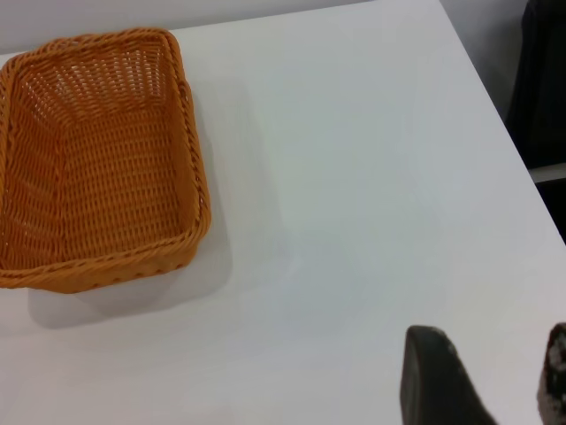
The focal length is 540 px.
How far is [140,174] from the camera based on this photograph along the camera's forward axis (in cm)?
58.8

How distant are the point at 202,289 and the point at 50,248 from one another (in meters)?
0.155

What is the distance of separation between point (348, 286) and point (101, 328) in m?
0.232

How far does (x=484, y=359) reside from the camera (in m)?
0.462

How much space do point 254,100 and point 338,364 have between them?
1.086ft

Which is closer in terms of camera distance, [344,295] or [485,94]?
[344,295]

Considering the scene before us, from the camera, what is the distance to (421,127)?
60.7cm

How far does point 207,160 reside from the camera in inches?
23.55

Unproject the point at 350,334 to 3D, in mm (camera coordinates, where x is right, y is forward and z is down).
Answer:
(65, 481, 104)

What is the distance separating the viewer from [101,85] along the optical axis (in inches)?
24.72

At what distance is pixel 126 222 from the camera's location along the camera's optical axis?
1.814 feet

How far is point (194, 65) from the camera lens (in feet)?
2.244

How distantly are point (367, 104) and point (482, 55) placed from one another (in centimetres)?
33.3

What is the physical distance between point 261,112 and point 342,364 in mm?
311

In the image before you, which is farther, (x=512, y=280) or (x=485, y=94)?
(x=485, y=94)

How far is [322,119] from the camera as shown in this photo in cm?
62.2

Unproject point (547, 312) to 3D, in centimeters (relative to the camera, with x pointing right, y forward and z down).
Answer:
(23.9, 48.1, 8.5)

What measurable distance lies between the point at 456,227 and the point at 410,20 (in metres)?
0.316

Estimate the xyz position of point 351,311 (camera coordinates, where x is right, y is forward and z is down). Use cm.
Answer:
(6.7, 49.2, 8.6)

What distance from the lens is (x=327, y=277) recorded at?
1.680ft
